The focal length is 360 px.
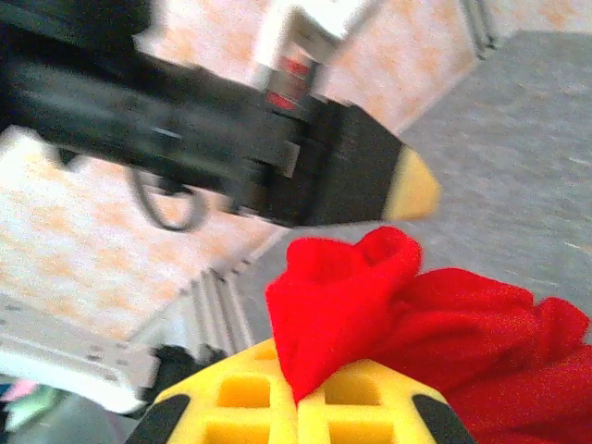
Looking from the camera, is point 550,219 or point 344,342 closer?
point 344,342

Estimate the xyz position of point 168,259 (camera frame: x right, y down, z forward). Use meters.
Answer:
(-0.260, 0.080, 0.717)

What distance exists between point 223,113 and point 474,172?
1.490ft

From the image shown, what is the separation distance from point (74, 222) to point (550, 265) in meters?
0.697

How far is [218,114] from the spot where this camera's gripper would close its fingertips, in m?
0.106

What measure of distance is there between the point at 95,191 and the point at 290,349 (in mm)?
638

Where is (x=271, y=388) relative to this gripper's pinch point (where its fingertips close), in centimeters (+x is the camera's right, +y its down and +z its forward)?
(-0.6, -0.3, -2.5)

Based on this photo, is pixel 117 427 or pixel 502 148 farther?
pixel 117 427

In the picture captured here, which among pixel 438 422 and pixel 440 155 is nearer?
pixel 438 422

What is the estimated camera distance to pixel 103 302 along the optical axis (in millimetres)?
709

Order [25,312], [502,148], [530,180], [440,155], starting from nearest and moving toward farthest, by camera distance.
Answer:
[25,312], [530,180], [502,148], [440,155]

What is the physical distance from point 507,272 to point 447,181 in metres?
0.174

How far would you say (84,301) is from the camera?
693 mm

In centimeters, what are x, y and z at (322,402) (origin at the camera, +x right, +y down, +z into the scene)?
(0.4, 3.2, 6.2)

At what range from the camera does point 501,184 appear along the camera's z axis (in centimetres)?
47.3

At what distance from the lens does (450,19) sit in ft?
2.262

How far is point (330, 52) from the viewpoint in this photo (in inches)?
6.86

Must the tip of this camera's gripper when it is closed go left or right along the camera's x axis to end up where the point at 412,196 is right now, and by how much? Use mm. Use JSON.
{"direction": "right", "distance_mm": 54}

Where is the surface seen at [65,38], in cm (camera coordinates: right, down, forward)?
(-9.0, -7.0, 13.8)

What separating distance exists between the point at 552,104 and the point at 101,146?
577 mm

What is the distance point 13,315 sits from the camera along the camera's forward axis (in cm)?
33.3

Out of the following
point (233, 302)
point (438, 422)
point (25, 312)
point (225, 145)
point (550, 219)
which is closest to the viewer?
point (438, 422)

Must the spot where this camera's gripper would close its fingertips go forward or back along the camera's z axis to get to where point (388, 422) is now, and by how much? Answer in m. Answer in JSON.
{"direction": "back", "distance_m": 0.035}

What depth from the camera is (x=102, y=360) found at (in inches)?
14.42

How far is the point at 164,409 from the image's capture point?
60mm

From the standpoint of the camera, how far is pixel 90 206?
615mm

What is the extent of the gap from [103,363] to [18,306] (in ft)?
0.315
